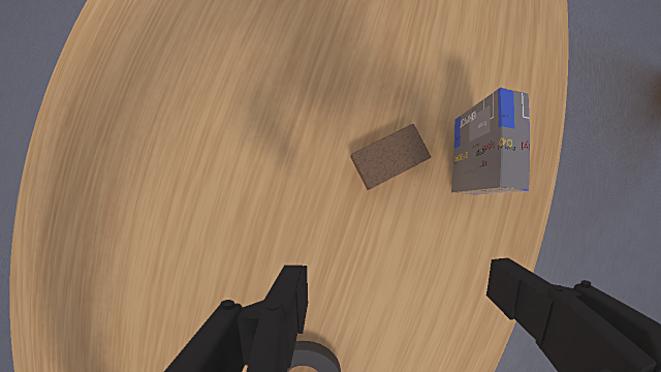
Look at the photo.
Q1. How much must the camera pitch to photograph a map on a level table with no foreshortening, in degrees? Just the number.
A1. 3

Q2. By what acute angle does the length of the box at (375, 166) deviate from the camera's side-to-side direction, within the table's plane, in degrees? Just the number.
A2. 27

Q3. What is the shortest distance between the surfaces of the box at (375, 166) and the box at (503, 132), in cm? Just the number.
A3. 2.5

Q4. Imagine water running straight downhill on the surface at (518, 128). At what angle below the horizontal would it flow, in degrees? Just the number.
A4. 0

